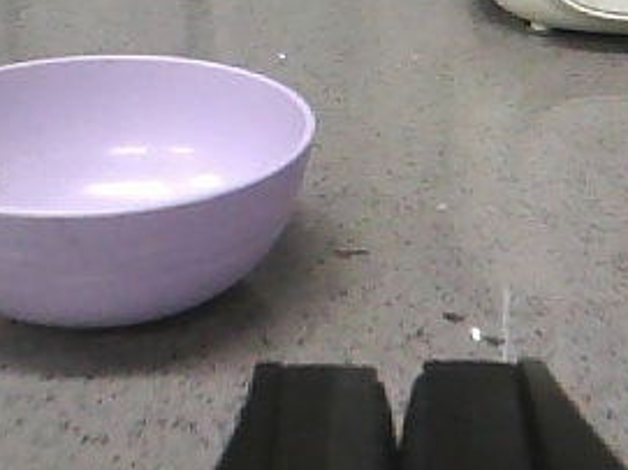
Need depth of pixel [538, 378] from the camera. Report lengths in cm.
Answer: It's about 10.8cm away.
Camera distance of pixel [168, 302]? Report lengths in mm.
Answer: About 342mm.
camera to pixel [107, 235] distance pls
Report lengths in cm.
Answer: Pixel [107, 235] sits about 31.3cm away.
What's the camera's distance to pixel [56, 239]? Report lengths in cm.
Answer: 31.2cm from the camera.
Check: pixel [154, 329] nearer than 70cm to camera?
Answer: yes
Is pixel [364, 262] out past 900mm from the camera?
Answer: no
